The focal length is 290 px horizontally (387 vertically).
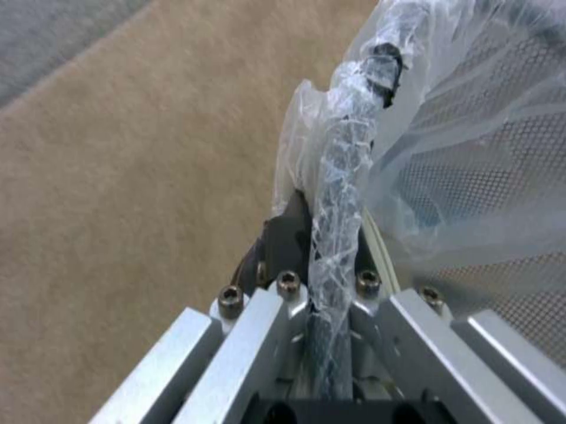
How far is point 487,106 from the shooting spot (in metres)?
0.176

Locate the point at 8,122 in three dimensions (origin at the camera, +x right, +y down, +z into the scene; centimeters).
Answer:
(-39.3, -9.7, 40.1)

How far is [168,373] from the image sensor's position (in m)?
0.069

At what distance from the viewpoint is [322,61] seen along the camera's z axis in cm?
63.4

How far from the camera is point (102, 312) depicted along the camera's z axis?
14.14 inches

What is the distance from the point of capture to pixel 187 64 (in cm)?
52.4

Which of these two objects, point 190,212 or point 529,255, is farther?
point 190,212

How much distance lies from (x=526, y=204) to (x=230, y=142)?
1.336ft

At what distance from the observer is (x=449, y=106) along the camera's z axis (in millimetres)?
181

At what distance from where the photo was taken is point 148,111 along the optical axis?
47.0 cm

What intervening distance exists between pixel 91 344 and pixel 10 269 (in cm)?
12.1

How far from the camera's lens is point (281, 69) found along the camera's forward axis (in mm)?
589

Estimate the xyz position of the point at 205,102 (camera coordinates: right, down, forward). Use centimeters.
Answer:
(-14.2, -14.8, 50.7)

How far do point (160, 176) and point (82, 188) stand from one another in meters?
0.103

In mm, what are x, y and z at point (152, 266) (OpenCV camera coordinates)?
(-183, 55, 395)

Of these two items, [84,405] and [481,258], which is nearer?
[481,258]

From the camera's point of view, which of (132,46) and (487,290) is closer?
(487,290)

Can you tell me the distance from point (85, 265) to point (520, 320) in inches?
18.02

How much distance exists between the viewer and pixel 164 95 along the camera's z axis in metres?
0.489

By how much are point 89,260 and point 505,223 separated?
449 mm

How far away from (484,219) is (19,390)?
472mm

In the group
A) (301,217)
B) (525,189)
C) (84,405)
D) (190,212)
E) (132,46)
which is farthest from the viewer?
(132,46)

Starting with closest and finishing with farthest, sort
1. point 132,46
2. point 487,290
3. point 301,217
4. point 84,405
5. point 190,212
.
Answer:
point 301,217 < point 487,290 < point 84,405 < point 190,212 < point 132,46
